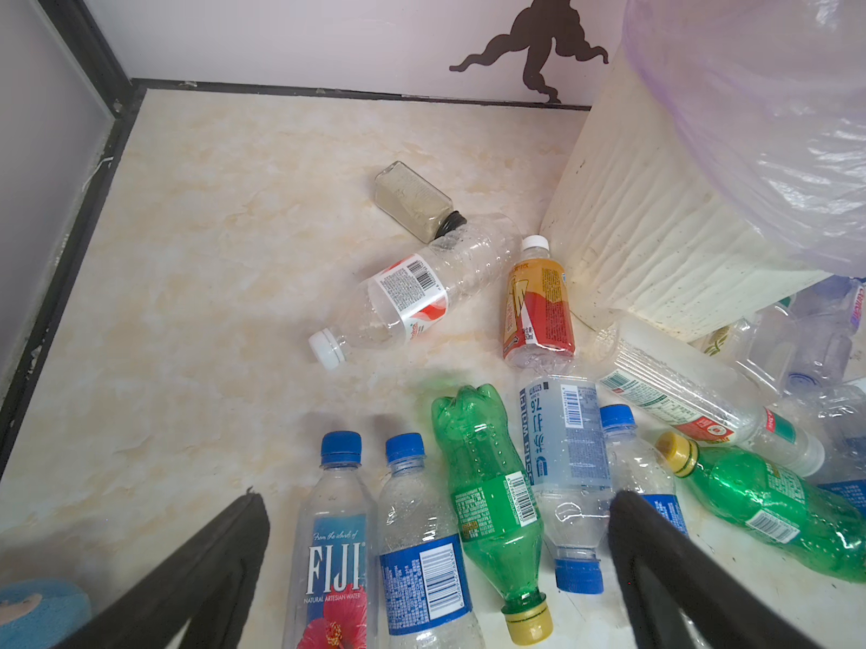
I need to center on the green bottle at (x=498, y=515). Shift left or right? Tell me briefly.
Compared with the jaws, the green bottle at (x=498, y=515) is off to the right.
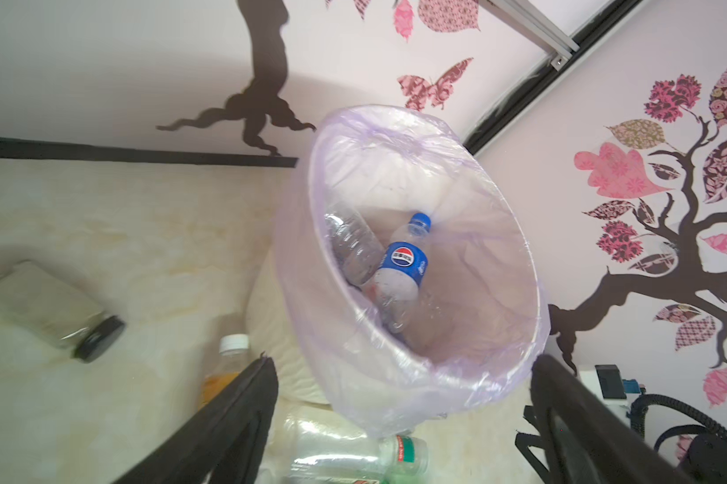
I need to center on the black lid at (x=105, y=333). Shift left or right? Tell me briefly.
Compared with the jaws, the black lid at (x=105, y=333) is off to the left.
